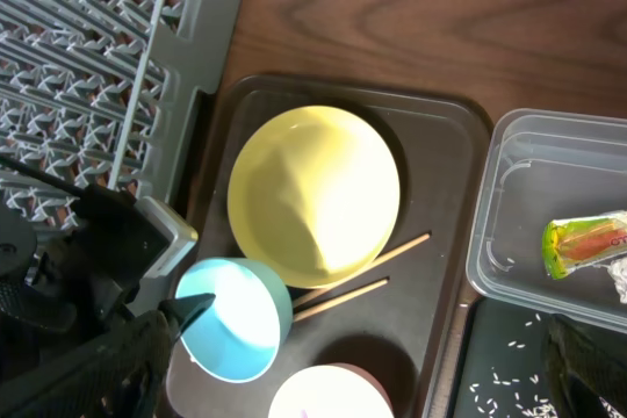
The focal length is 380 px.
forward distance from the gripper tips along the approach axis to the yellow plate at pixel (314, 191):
299 millimeters.
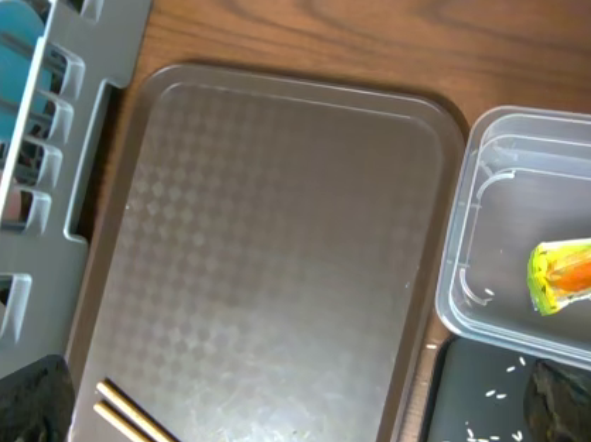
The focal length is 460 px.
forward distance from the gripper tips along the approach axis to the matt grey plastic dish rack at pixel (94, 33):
358 millimeters.
